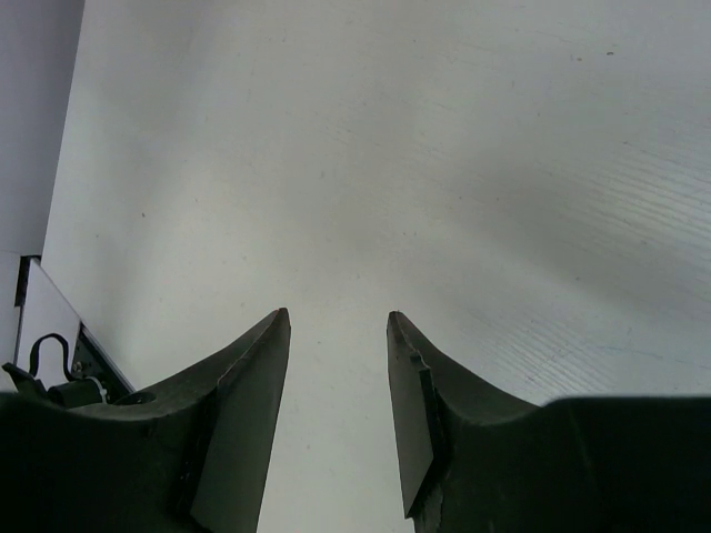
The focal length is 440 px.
Tell me the distance from the viewpoint to the bare table located at x=332, y=322. In meters, please. Roughly is fine. 0.36 m
What depth would a depth sensor at the camera report for the spot at pixel x=686, y=363, in meters? Roughly is fine. 0.22 m
Guess how far the spot at pixel x=639, y=48 is from the lens. In meters, please. Roughly is fine. 0.23 m
Compute the depth of the spot at pixel x=76, y=300 in camera coordinates. In meters, please. Roughly is fine. 0.63 m
What's the depth of the spot at pixel x=659, y=172 in this frame, in meters? Roughly is fine. 0.23 m
Is the spot at pixel x=228, y=72 less than 0.52 m away from where the picture was taken? Yes or no? yes
Looking at this photo, what's the depth of the spot at pixel x=451, y=500, in meters? Roughly is fine. 0.07 m
